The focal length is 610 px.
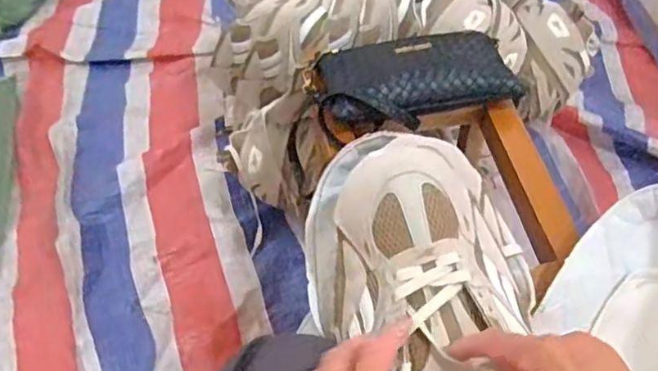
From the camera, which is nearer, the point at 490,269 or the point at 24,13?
the point at 490,269

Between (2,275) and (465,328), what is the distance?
29.12 inches

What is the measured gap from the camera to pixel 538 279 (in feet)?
1.798

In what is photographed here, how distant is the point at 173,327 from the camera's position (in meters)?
0.838

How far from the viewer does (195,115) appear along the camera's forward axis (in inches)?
43.56

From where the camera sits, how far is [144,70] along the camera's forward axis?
116.5 centimetres

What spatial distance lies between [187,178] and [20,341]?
1.066 ft

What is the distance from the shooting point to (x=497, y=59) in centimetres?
67.4

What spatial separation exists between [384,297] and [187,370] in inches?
17.37

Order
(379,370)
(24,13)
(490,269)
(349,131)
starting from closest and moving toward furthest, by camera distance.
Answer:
1. (379,370)
2. (490,269)
3. (349,131)
4. (24,13)

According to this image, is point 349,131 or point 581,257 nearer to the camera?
point 581,257

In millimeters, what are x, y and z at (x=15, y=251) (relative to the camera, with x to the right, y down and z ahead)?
(-446, 97, 940)

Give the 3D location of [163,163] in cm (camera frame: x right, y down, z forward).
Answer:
(-26.3, -3.5, 103.2)

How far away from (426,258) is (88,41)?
985mm

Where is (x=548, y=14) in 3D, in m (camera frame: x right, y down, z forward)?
(0.309, -0.240, 0.835)

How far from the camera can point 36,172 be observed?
101.9 centimetres

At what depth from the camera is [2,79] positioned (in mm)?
1147

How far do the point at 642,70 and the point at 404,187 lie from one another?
98.2 cm

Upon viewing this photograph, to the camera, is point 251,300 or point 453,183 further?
point 251,300

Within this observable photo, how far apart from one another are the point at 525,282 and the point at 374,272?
0.136 metres

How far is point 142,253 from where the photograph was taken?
0.935 m

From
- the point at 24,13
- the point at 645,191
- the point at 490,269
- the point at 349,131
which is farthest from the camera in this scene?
the point at 24,13

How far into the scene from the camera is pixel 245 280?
2.923 feet
